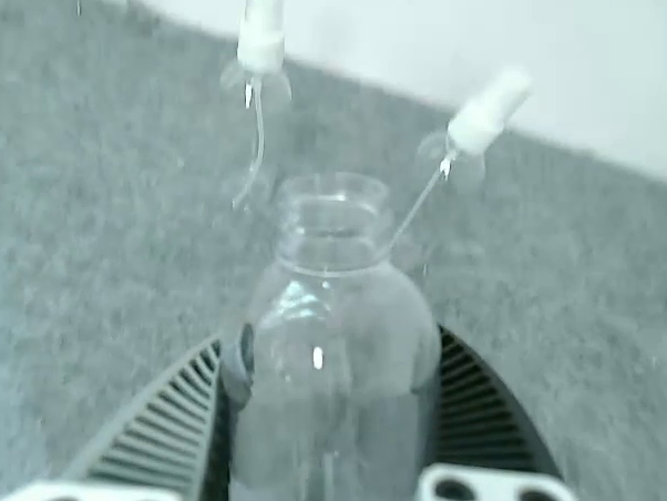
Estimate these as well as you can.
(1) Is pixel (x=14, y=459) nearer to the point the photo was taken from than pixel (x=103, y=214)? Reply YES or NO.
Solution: YES
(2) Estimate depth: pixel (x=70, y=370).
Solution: 0.231 meters
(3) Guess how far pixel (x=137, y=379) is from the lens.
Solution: 0.236 meters
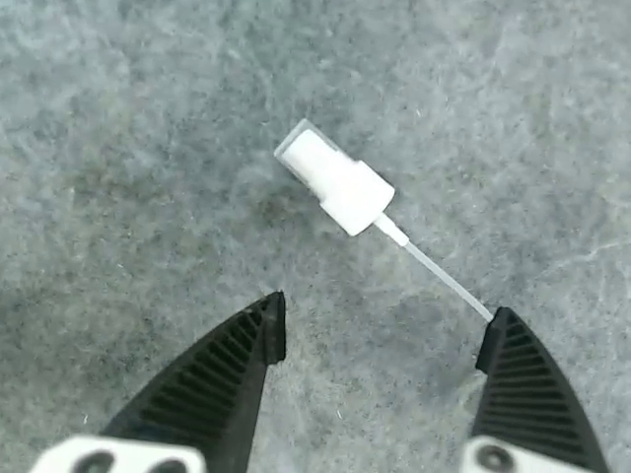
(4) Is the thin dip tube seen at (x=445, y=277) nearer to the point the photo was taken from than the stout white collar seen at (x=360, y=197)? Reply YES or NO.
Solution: NO
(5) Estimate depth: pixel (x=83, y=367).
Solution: 0.177 meters
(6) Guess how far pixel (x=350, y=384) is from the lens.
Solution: 0.189 meters
